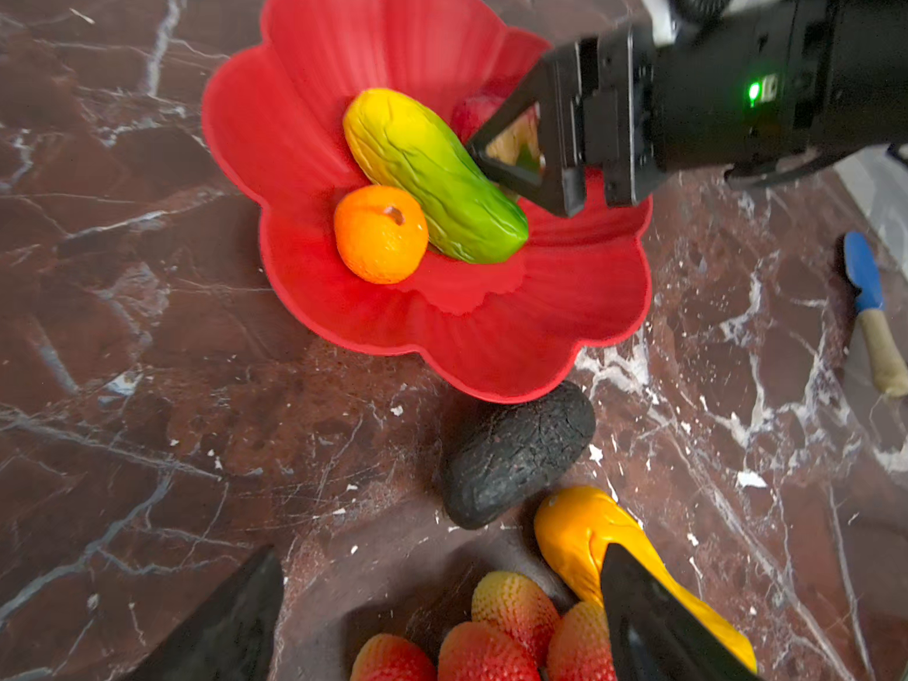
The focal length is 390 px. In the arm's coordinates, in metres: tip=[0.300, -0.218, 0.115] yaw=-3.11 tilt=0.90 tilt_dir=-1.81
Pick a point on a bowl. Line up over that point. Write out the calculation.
Bowl: pixel (499, 325)
Where the gripper would land: (364, 542)
Offset right in the image: about 0.069 m
Offset up in the image: about 0.109 m
Image right, in the arm's axes = (cos(yaw), sin(yaw)) = (cos(-3.11), sin(-3.11)) = (-1.000, -0.032)
Image up, in the arm's axes = (-sin(yaw), cos(yaw)) = (0.032, -1.000)
Move = offset right * image right + offset up * image up = 0.069 * (-1.000, -0.032) + 0.109 * (0.032, -1.000) = (-0.066, -0.111) m
Target = tip + move = (0.300, -0.218) + (-0.066, -0.111) = (0.234, -0.329) m
Length of the move = sqrt((-0.066)^2 + (-0.111)^2) = 0.129 m
Already lined up (within 0.02 m)? 0.129 >= 0.02, so no
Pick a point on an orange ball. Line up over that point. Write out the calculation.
Orange ball: pixel (379, 216)
Where the gripper would land: (364, 542)
Offset right in the image: about -0.011 m, after correcting for the viewing angle (in raw pixels, the point is right of the landing spot)
Offset up in the image: about 0.140 m
Image right, in the arm's axes = (cos(yaw), sin(yaw)) = (cos(-3.11), sin(-3.11)) = (-1.000, -0.032)
Image up, in the arm's axes = (-sin(yaw), cos(yaw)) = (0.032, -1.000)
Move = offset right * image right + offset up * image up = -0.011 * (-1.000, -0.032) + 0.140 * (0.032, -1.000) = (0.015, -0.140) m
Target = tip + move = (0.300, -0.218) + (0.015, -0.140) = (0.315, -0.358) m
Length of the move = sqrt(0.015^2 + (-0.140)^2) = 0.141 m
Already lined up (within 0.02 m)? 0.141 >= 0.02, so no
